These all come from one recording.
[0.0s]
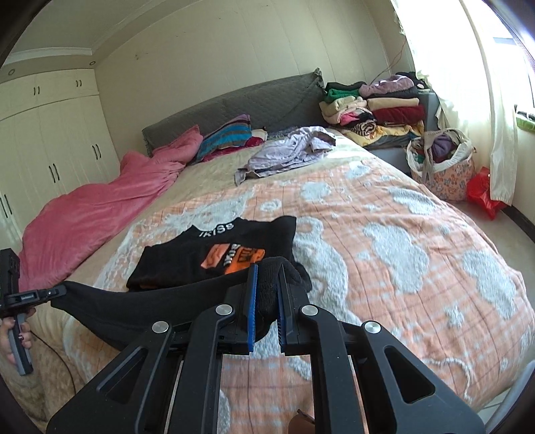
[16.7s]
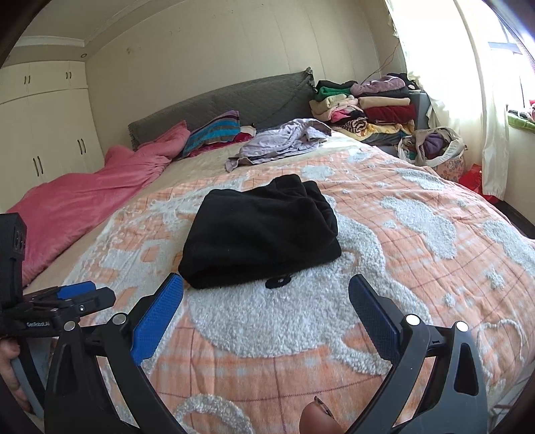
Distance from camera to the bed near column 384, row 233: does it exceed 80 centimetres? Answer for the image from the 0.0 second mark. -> no
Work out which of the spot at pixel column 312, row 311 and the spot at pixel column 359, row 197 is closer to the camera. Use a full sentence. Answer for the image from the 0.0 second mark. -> Comparing the spot at pixel column 312, row 311 with the spot at pixel column 359, row 197, the nearer to the camera is the spot at pixel column 312, row 311.
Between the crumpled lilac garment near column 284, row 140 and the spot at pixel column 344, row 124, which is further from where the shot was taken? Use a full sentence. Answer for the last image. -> Comparing the crumpled lilac garment near column 284, row 140 and the spot at pixel column 344, row 124, the more distant object is the spot at pixel column 344, row 124.
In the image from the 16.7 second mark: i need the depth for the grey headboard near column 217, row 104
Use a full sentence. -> The grey headboard near column 217, row 104 sits 187.9 centimetres from the camera.
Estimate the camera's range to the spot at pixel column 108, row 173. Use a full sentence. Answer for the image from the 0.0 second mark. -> Measured from the camera, the spot at pixel column 108, row 173 is 224.2 centimetres away.
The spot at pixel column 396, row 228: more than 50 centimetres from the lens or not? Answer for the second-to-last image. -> no
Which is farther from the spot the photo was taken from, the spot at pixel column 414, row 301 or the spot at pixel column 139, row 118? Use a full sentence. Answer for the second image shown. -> Of the spot at pixel column 414, row 301 and the spot at pixel column 139, row 118, the camera is farther from the spot at pixel column 139, row 118.
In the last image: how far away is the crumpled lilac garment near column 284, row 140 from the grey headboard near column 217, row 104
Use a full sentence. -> The real-world distance between the grey headboard near column 217, row 104 and the crumpled lilac garment near column 284, row 140 is approximately 145.5 centimetres.
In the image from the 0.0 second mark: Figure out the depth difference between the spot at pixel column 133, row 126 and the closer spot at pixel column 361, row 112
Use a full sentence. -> The extra depth of the spot at pixel column 133, row 126 over the spot at pixel column 361, row 112 is 80.8 centimetres.
